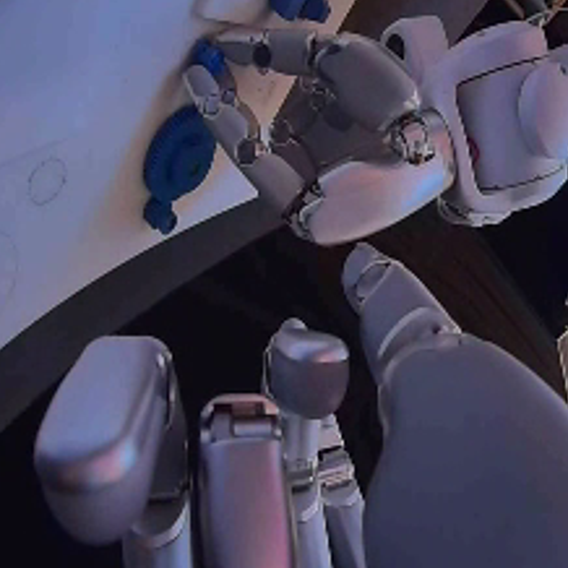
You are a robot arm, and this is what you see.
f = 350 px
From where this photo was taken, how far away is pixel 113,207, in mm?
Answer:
244 millimeters
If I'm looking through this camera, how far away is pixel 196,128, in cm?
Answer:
24.7 centimeters
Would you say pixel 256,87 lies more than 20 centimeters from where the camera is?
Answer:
Yes
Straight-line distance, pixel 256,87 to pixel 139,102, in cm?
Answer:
11.4 centimeters
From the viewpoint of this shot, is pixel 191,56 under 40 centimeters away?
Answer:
Yes
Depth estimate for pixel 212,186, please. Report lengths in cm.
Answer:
34.2 centimeters
